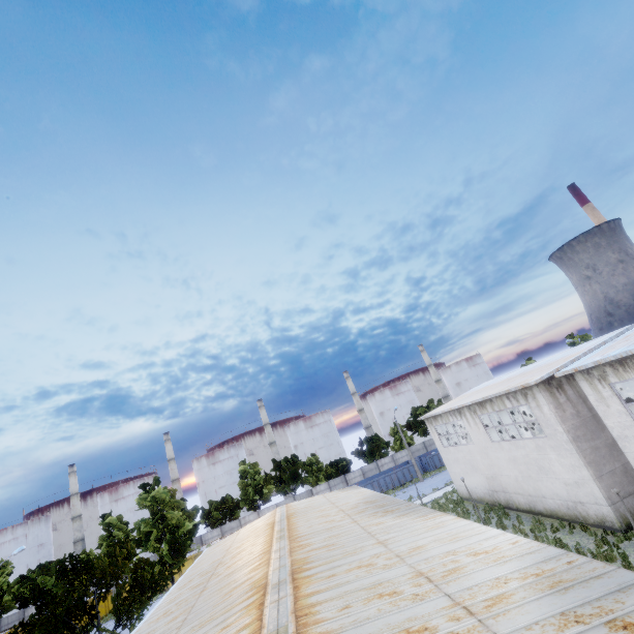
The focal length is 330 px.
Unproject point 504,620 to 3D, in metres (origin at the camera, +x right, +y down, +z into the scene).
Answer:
(3.18, 5.17, 5.52)

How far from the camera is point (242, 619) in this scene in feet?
28.4

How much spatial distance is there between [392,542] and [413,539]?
2.34 ft

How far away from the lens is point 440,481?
41.5 m

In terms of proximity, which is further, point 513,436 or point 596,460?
point 513,436

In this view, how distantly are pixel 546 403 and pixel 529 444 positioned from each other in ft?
12.6

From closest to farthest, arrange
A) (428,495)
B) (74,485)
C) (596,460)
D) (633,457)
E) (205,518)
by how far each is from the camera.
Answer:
(633,457) → (596,460) → (428,495) → (205,518) → (74,485)

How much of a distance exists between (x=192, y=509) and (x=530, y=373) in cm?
3058

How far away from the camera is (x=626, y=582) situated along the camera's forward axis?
224 inches

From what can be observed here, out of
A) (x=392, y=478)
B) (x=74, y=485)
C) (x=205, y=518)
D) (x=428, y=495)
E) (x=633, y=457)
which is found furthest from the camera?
(x=74, y=485)

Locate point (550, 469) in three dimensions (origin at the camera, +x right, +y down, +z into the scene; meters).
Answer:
(13.96, 9.17, 19.63)

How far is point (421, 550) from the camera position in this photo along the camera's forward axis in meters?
9.58

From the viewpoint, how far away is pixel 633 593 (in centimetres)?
538

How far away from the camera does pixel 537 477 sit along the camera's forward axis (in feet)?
68.5

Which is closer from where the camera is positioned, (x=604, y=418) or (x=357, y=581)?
(x=357, y=581)

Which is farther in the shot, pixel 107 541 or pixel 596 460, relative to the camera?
pixel 107 541

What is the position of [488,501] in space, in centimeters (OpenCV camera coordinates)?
(1405, 1519, 2682)

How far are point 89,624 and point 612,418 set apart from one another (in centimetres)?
3009

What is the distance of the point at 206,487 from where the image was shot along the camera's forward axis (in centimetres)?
7732

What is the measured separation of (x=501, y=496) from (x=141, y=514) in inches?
3121

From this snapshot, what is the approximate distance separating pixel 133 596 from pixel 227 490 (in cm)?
6417

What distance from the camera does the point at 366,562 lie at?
32.1ft

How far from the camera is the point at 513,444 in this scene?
72.6ft
